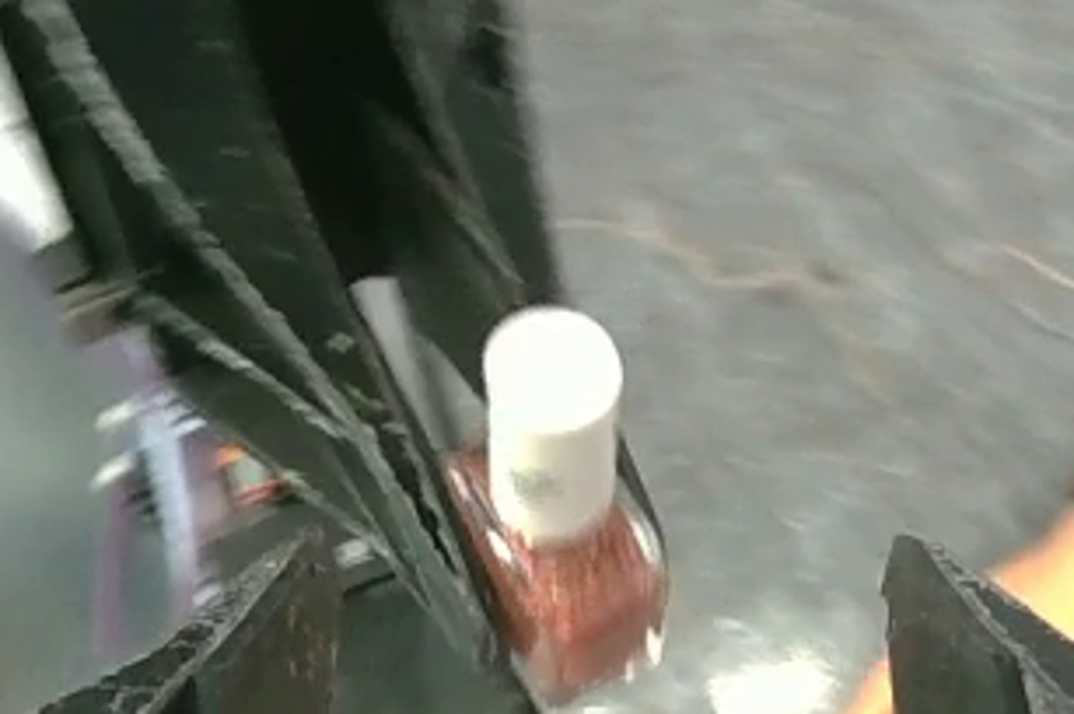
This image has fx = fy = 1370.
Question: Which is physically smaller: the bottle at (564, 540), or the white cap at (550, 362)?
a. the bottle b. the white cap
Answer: b. the white cap

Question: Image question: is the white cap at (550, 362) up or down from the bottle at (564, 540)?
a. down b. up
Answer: b. up

